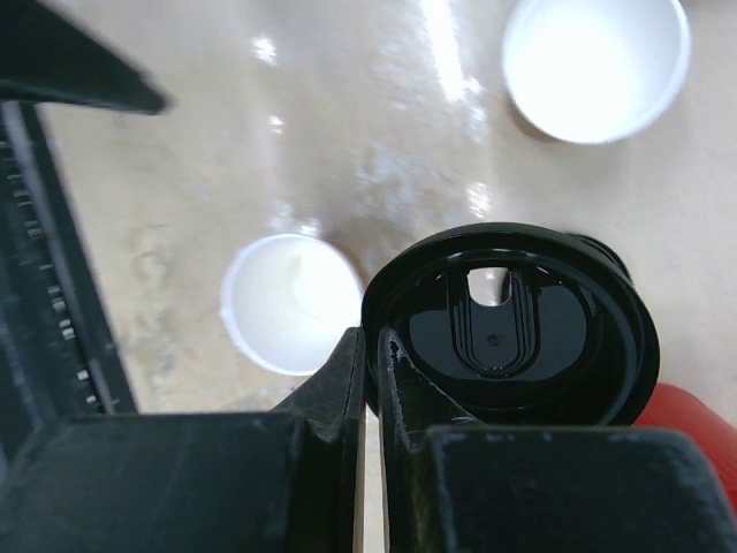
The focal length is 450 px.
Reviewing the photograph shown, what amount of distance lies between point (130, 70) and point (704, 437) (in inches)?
14.54

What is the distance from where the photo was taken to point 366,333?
13.9 cm

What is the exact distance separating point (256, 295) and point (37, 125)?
0.262 m

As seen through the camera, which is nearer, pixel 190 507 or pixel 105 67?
pixel 190 507

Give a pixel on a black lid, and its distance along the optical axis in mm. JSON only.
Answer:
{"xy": [507, 323], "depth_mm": 148}

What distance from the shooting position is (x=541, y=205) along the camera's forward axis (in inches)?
13.01

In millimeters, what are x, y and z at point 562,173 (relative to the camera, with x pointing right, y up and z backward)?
(133, 79, -325)

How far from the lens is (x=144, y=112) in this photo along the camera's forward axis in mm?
188

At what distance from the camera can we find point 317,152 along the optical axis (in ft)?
1.146

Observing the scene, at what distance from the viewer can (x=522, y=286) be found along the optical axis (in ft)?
0.463

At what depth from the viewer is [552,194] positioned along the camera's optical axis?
1.076ft

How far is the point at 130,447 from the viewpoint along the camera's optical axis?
0.032 meters

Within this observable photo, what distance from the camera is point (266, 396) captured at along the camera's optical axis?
1.277ft

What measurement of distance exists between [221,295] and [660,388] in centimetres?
34.9

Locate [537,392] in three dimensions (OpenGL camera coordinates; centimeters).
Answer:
(5.3, -3.6, -15.1)

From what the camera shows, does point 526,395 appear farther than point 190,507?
Yes

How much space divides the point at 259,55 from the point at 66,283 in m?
0.263

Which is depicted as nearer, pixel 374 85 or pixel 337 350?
pixel 337 350
